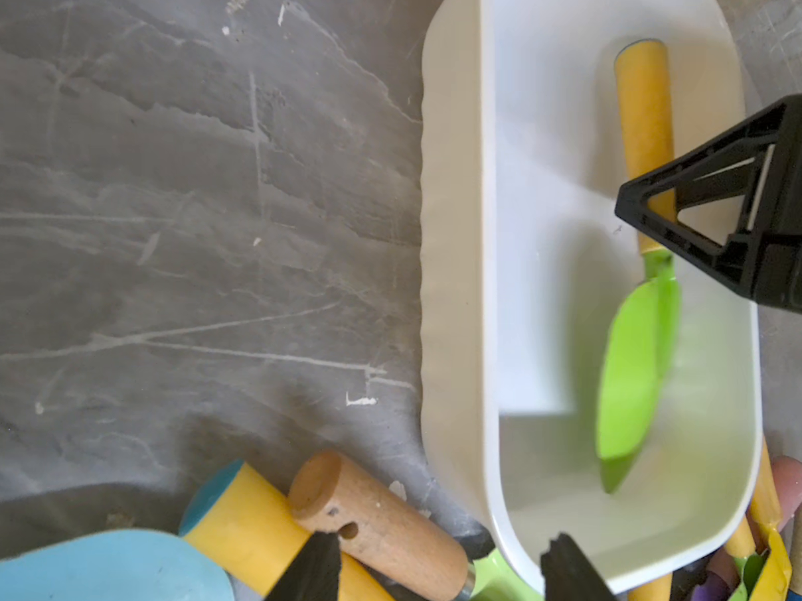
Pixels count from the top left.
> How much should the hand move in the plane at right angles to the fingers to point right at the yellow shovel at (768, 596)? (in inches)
8.3 inches to the right / 7.4 inches down
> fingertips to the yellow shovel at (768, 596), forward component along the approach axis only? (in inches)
approximately 4.2 inches
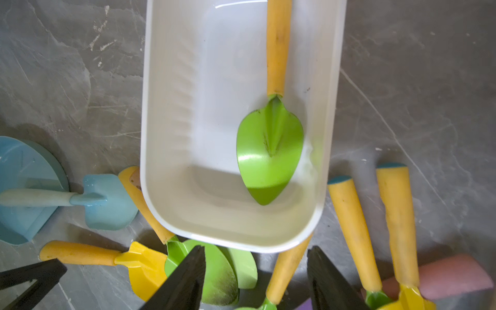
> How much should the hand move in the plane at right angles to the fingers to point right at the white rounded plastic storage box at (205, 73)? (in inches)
2.3 inches to the left / 3.0 inches up
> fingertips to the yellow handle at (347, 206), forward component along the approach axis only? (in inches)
approximately 2.8 inches
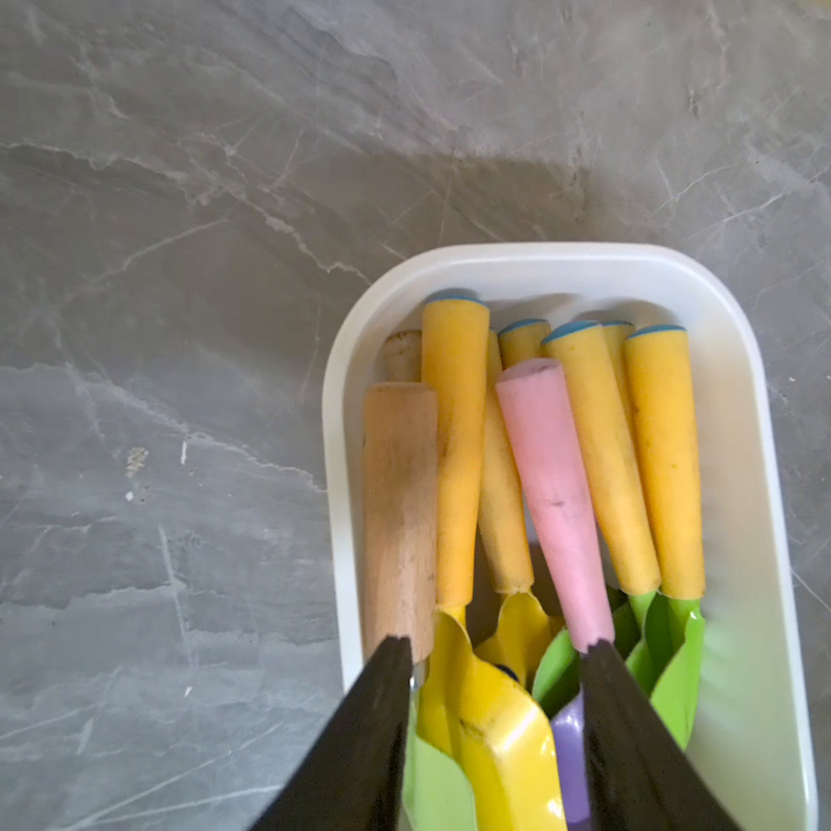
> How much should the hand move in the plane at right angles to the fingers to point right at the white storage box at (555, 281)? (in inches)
1.0 inches to the right / 1.9 inches up
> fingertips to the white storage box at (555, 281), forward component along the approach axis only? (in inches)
approximately 4.3 inches
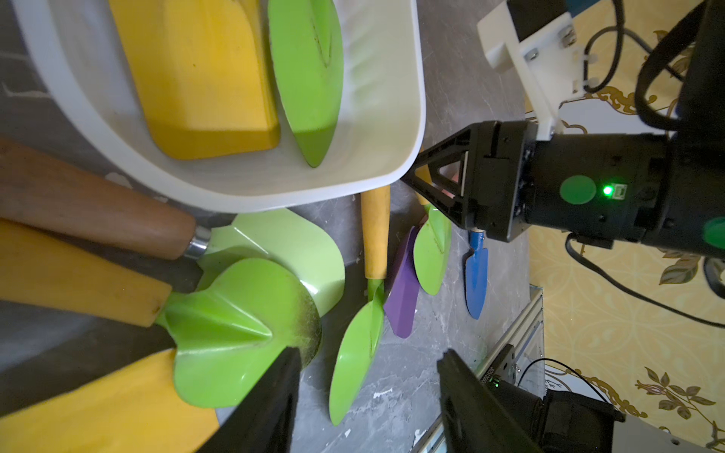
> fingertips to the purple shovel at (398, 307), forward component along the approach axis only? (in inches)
approximately 4.3 inches
